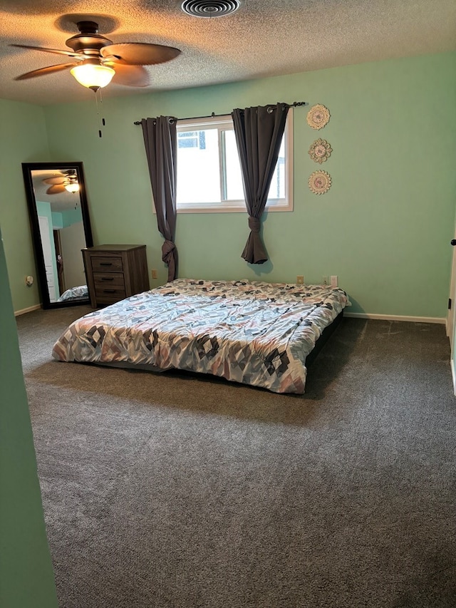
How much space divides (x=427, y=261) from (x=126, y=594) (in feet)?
12.3

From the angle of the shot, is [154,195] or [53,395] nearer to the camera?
[53,395]

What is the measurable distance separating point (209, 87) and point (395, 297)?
2.84 m

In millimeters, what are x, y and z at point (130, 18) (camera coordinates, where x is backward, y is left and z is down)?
(-2842, 596, -1734)

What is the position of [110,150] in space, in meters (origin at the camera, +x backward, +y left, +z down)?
(-5.52, 1.39, -1.82)

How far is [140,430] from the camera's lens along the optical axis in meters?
2.79

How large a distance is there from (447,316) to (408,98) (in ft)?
6.44

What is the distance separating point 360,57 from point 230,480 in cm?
359

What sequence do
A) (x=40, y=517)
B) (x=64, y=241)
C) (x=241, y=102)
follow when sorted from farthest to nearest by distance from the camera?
1. (x=64, y=241)
2. (x=241, y=102)
3. (x=40, y=517)

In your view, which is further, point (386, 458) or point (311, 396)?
point (311, 396)

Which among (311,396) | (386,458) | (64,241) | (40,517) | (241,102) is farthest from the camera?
(64,241)

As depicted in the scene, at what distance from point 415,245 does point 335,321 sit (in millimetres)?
1062

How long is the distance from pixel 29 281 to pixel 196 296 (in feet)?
7.69

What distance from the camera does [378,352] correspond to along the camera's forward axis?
3777mm

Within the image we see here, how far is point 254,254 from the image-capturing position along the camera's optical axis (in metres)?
4.91

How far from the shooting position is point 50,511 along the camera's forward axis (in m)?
2.12

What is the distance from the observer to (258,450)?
8.25ft

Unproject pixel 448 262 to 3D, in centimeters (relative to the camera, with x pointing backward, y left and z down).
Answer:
(-425, -201, -38)

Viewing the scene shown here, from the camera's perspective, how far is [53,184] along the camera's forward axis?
5.62m

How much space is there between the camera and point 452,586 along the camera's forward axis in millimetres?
1634

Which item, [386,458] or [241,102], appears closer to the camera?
[386,458]

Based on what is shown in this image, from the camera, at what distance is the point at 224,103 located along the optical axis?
4797 millimetres

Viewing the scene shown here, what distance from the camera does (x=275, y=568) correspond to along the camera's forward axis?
1757mm
